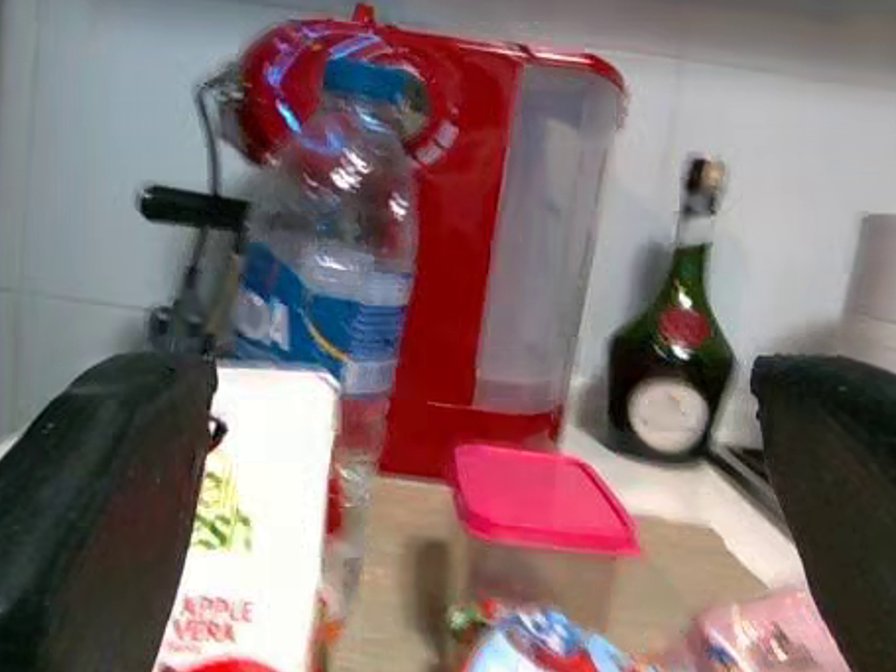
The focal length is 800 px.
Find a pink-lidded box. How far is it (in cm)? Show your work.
Pixel: (548, 537)
Endpoints: (458, 517), (637, 553)
Apparent span = √((637 − 458)² + (553 − 517)²) = 183 px
Actual span ≈ 6.4 cm
Depth = focal length × actual span ÷ apparent span = 800 × 6.4 ÷ 183 = 28.0 cm
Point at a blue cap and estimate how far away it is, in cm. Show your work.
Pixel: (351, 77)
Endpoints: (326, 73), (408, 85)
Apparent span = √((408 − 326)² + (85 − 73)²) = 83 px
Actual span ≈ 2.9 cm
Depth = focal length × actual span ÷ apparent span = 800 × 2.9 ÷ 83 = 28.0 cm
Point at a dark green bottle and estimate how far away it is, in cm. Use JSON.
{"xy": [670, 363], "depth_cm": 60.2}
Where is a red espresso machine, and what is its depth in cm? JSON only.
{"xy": [512, 123], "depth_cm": 48.3}
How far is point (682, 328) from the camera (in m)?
0.606
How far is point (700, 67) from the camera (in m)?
0.704
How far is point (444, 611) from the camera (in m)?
0.330
